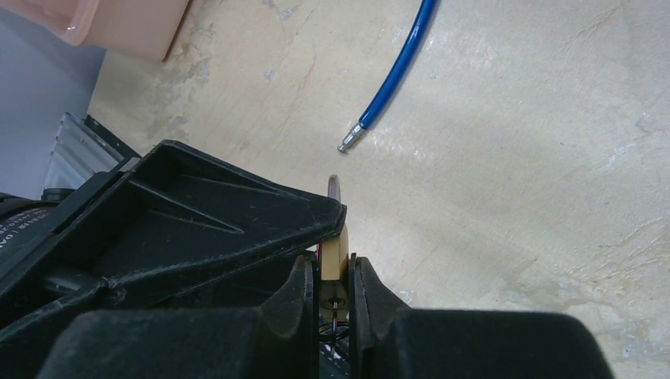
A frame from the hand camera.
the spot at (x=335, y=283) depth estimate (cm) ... 10.5
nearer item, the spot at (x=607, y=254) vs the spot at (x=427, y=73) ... spot at (x=607, y=254)
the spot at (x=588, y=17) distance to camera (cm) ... 25.5
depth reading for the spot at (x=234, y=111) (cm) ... 41.4
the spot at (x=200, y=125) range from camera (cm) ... 44.0
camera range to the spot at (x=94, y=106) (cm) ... 55.3
